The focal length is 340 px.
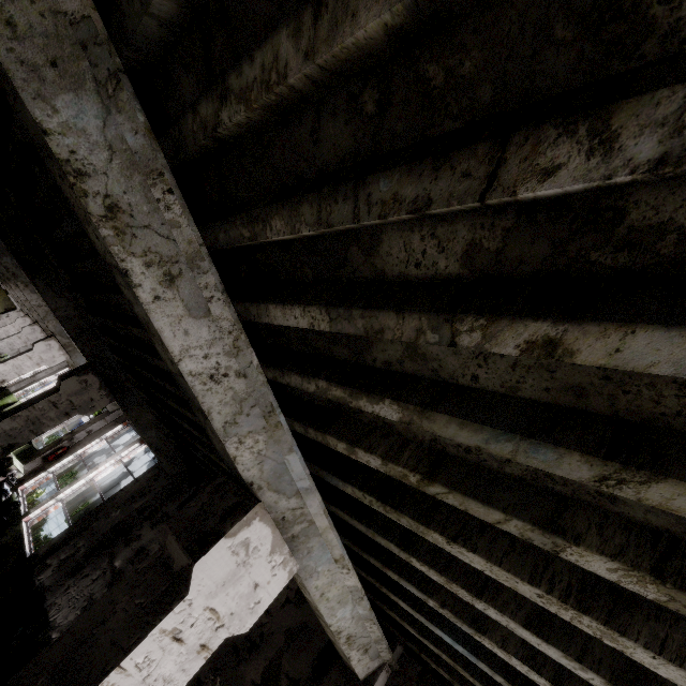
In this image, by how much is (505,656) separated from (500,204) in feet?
10.0

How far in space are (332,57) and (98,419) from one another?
1436cm

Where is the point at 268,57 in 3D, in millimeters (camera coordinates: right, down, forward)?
(-267, -1025, 1230)

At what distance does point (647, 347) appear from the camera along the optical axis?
3.00 feet

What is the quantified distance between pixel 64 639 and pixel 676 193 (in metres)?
3.59

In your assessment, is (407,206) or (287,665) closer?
(407,206)

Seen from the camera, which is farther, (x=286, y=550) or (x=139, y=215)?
(x=286, y=550)

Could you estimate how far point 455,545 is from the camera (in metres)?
2.10

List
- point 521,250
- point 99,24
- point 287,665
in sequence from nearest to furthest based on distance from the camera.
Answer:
point 521,250
point 99,24
point 287,665

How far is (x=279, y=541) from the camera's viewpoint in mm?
2619

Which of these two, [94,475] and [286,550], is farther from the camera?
[94,475]

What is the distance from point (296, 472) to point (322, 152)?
2.17 meters

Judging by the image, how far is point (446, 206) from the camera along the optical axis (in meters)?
1.08

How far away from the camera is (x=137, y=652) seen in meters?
1.96

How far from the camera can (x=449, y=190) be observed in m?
1.05

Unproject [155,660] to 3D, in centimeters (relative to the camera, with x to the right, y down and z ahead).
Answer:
(-111, 189, 204)

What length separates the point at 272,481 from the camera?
260 centimetres

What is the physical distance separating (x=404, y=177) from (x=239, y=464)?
7.04ft

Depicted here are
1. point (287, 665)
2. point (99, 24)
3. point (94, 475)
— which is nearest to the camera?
point (99, 24)

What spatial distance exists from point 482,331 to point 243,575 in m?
2.39

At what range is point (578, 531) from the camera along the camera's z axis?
4.78 feet

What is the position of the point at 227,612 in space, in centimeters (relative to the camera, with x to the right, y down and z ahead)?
(-79, 186, 236)

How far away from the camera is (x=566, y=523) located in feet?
4.90
